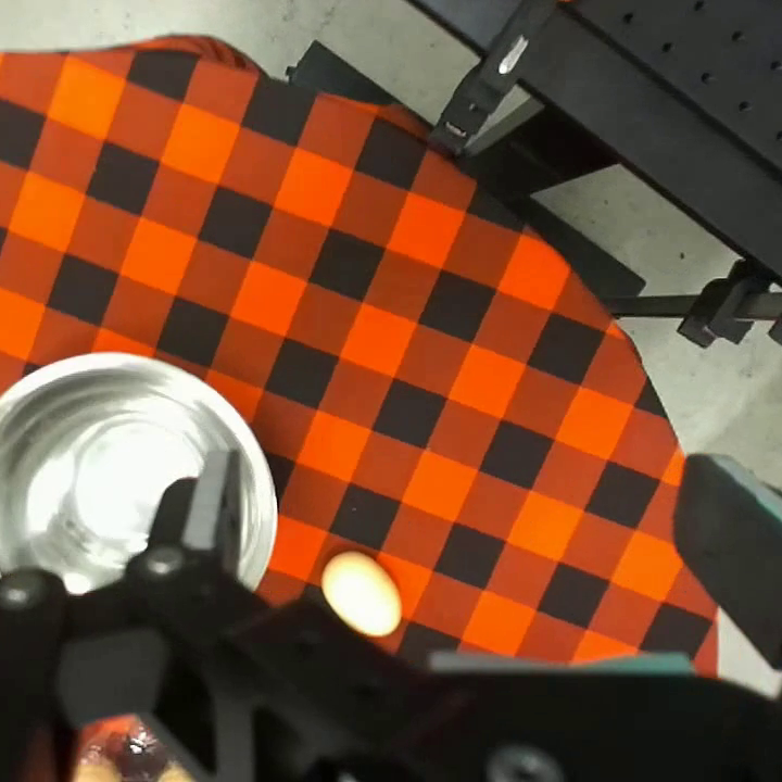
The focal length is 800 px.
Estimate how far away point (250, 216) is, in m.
0.544
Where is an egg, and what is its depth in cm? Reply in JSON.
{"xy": [360, 588], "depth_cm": 53.9}
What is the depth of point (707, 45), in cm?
41.1
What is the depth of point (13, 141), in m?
0.540
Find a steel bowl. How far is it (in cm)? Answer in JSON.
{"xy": [109, 421], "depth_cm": 53.8}
